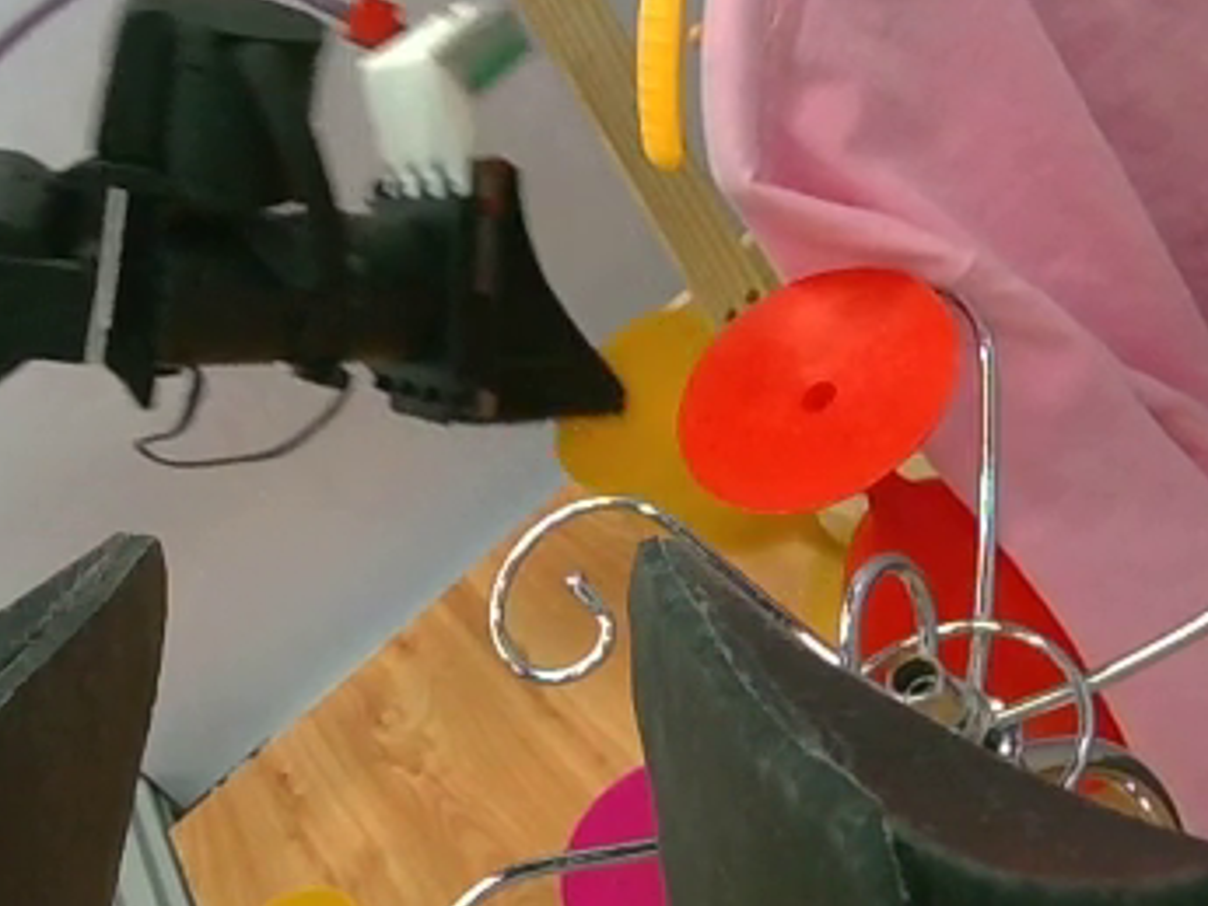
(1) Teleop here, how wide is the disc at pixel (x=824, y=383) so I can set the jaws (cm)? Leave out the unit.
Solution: 7.4
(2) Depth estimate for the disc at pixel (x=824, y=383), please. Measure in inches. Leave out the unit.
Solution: 13.6
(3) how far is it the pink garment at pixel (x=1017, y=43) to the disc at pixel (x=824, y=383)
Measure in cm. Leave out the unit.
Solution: 10.2
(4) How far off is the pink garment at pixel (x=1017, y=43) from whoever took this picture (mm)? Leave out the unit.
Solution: 349
